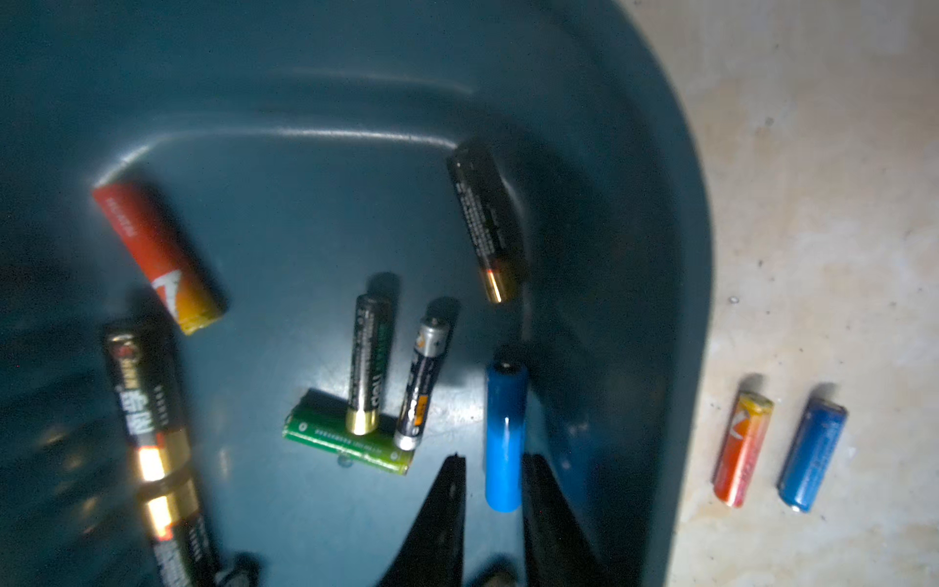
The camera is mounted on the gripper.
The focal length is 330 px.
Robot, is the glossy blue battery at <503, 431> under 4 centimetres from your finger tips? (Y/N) Y
